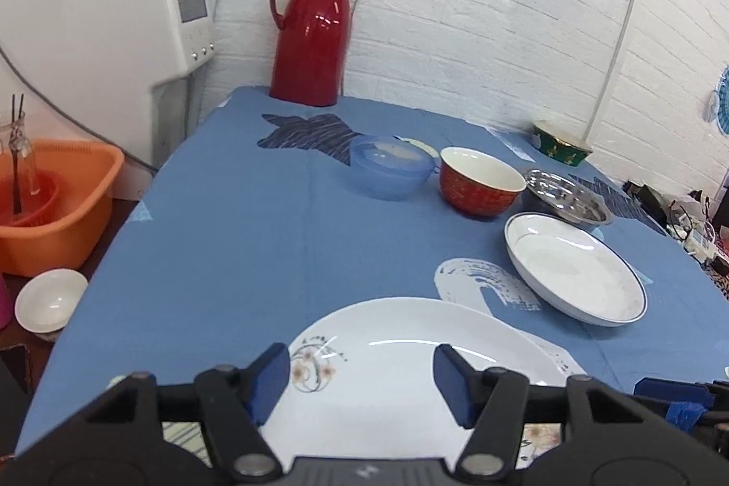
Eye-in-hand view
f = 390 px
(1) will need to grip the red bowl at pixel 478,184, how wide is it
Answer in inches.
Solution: Best guess: 3.5 inches.
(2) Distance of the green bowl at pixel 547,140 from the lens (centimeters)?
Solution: I'd say 79.2 centimeters.
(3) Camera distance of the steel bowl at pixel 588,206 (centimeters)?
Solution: Roughly 49.0 centimeters.
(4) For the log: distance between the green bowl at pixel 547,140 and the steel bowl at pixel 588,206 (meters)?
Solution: Roughly 0.369 meters.
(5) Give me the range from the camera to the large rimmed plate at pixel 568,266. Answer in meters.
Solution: Maybe 0.397 meters.
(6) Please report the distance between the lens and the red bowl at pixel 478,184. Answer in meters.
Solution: I'd estimate 0.401 meters.
